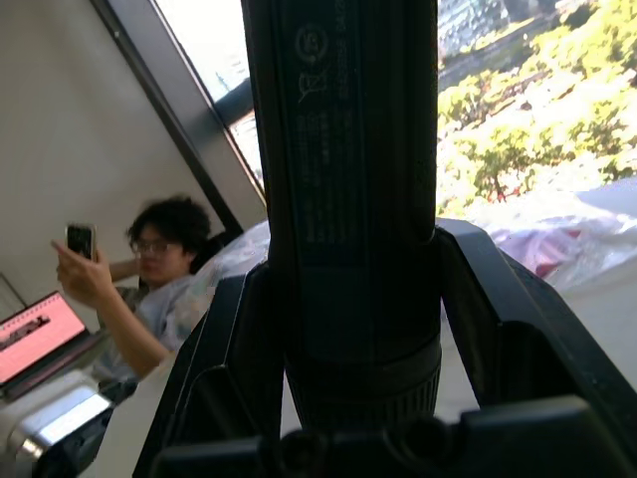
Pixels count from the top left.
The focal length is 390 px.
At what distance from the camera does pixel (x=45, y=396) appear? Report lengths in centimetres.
~20.8 cm.
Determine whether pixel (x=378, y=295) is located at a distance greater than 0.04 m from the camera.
Yes.
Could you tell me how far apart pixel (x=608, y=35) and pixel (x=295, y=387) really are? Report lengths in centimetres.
~129.3 cm.
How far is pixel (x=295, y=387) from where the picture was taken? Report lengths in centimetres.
~8.6 cm.
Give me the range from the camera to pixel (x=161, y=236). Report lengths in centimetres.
~94.5 cm.
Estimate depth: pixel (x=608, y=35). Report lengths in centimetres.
~98.5 cm.
